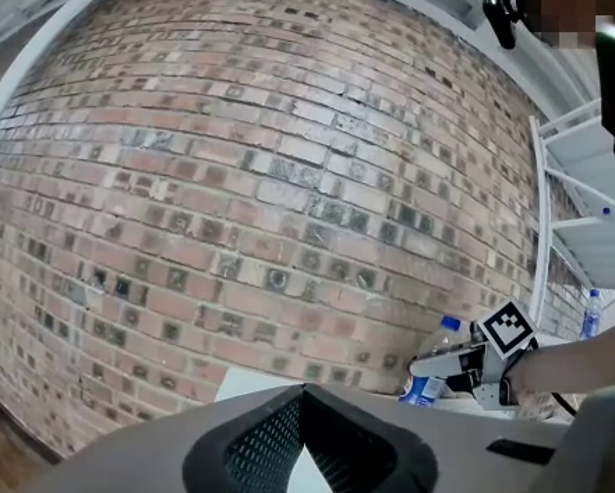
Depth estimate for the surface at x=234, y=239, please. About 44.1 cm from the camera.
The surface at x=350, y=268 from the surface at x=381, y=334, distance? Close to 17.9 cm.
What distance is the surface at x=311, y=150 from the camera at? Somewhere near 49.2 cm.
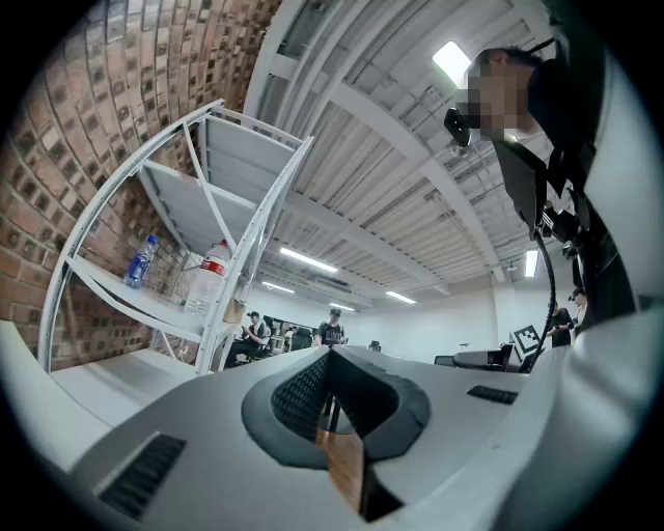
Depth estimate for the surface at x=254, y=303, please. About 470.9 cm from the camera.
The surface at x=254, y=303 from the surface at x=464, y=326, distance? Close to 621.1 cm.
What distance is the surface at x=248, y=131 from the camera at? Somewhere near 58.7 cm.
